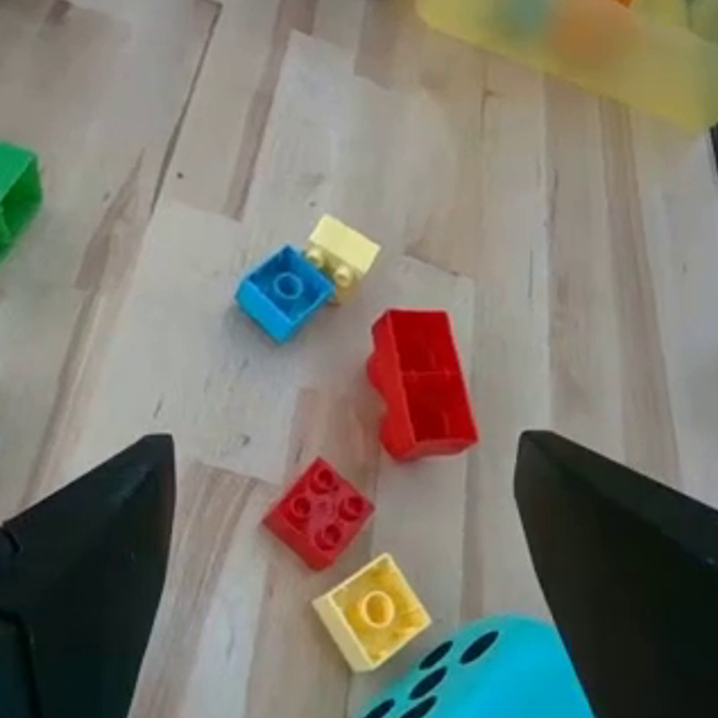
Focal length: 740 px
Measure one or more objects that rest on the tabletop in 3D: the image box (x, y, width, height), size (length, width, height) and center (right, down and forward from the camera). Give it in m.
yellow toy block: [313, 553, 117, 120]; [0.034, 0.032, 0.022]; [0.003, 0.102, 0.297] m
red toy block: [263, 458, 111, 113]; [0.034, 0.032, 0.020]; [-0.018, 0.065, 0.307] m
red toy block: [367, 310, 111, 152]; [0.066, 0.039, 0.039]; [0.022, 0.016, 0.338] m
blue toy block: [236, 245, 99, 97]; [0.036, 0.033, 0.024]; [-0.037, -0.029, 0.343] m

